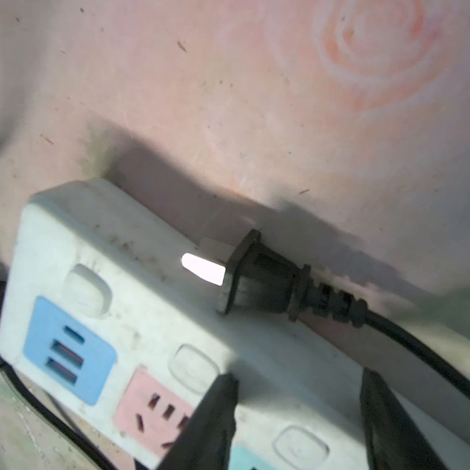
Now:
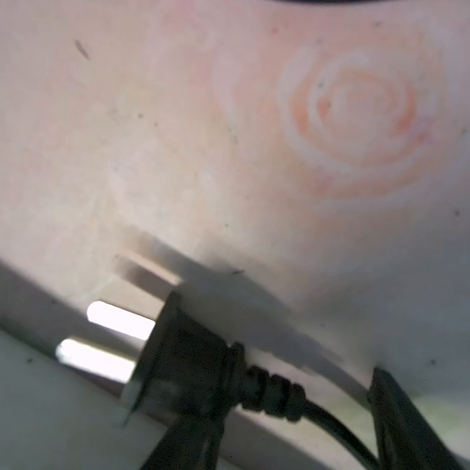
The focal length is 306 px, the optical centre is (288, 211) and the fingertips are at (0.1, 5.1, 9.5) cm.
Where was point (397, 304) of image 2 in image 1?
[447, 197]
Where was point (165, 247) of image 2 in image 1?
[248, 181]
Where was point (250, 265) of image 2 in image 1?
[312, 184]
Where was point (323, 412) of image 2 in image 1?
[385, 321]
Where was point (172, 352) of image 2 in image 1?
[254, 264]
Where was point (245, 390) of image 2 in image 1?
[311, 297]
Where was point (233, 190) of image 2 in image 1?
[290, 122]
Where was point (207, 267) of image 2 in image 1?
[279, 193]
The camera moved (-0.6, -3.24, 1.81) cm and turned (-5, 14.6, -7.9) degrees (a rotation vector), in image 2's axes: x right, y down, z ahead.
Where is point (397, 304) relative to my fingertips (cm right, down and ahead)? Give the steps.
Match in image 1: (447, 197)
Lens distortion: small
With the camera's turn undone = (447, 197) rotated by (5, -14.6, 7.9) degrees = (361, 188)
Disparity in y = 188 − 304 = -116 px
Pixels from centre = 188 − 211 = -23 px
Depth = (focal length × move down − pixels from centre × move ahead) / disparity = (306 × (-3.24) − (-23) × 1.81) / (-116) = (-991.44 − (-41.63)) / (-116) = -949.81 / (-116) = 8.2 cm
Right of the camera ≈ 2.9 cm
Down from the camera ≈ 2.3 cm
From the fingertips = (right, down, depth) − fingertips = (2.9, 2.3, 8.2) − (0.1, 5.1, 9.5) = (2.8, -2.8, -1.3) cm
Would the fingertips close on that exact spot? no
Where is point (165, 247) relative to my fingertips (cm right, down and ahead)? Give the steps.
Match in image 1: (248, 181)
Lens distortion: small
With the camera's turn undone = (248, 181) rotated by (5, -14.6, 7.9) degrees = (170, 139)
Disparity in y = 139 − 247 = -108 px
Pixels from centre = 139 − 211 = -72 px
Depth = (focal length × move down − pixels from centre × move ahead) / disparity = (306 × (-3.24) − (-72) × 1.81) / (-108) = (-991.44 − (-130.32)) / (-108) = -861.12 / (-108) = 8.0 cm
Right of the camera = (x − centre x) × depth / focal length = (165 − 288) × 8.0 / 306 = -3.2 cm
Down from the camera = (y − centre y) × depth / focal length = (247 − 211) × 8.0 / 306 = 0.9 cm
From the fingertips = (right, down, depth) − fingertips = (-3.2, 0.9, 8.0) − (0.1, 5.1, 9.5) = (-3.3, -4.2, -1.5) cm
Would the fingertips close on that exact spot? no
